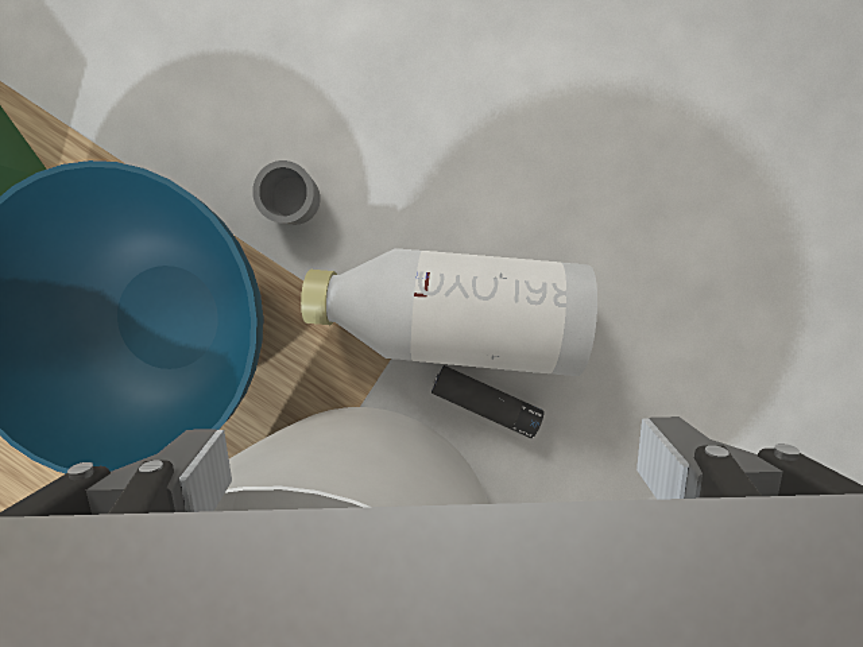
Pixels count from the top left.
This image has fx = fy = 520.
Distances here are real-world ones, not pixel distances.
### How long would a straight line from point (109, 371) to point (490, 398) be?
0.232 meters

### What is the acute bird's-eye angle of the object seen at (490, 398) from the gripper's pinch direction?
26 degrees

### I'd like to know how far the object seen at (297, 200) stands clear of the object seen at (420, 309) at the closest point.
0.032 meters

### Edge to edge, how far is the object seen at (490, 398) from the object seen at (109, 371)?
0.098 meters

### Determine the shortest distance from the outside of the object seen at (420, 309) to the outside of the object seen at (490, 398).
0.009 meters

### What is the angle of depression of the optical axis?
86 degrees

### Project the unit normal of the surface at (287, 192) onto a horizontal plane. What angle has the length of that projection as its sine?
0 degrees

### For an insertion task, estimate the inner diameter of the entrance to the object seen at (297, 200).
0.028 meters

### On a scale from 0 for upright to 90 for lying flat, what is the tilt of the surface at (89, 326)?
52 degrees

